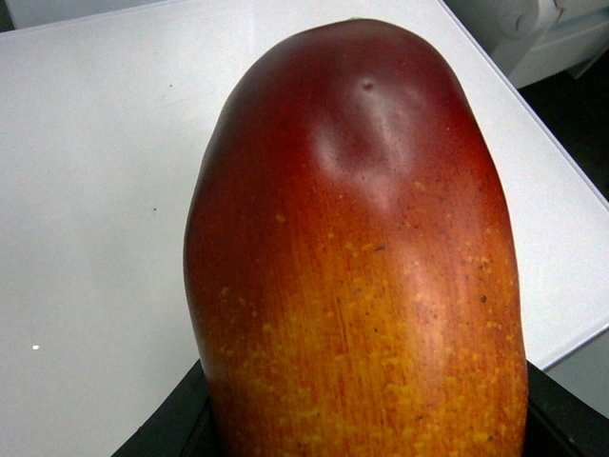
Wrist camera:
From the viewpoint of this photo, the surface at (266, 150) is 0.06 meters away.
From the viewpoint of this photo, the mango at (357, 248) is 0.06 meters away.
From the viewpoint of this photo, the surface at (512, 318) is 0.06 meters away.
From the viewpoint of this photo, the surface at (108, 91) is 0.22 meters away.
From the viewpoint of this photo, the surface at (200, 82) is 0.23 meters away.
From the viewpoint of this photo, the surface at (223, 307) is 0.06 meters away.
